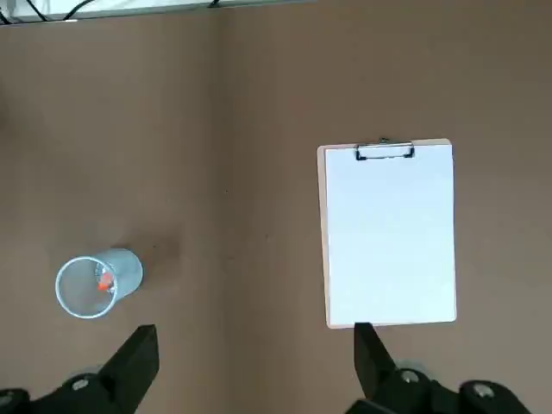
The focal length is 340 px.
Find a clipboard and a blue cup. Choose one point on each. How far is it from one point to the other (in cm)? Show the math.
Clipboard: at (388, 235), depth ≈ 56.5 cm
Blue cup: at (93, 283), depth ≈ 53.3 cm
Offset in the image plane ≈ 48.9 cm
Depth offset = 56.5 - 53.3 = 3.2 cm
Straight-line distance = sqrt(offset in the image plane^2 + depth offset^2) = sqrt(48.9^2 + 3.2^2) = 49.0 cm
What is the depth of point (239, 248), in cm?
56.7
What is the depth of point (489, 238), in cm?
56.4
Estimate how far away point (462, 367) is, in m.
0.57
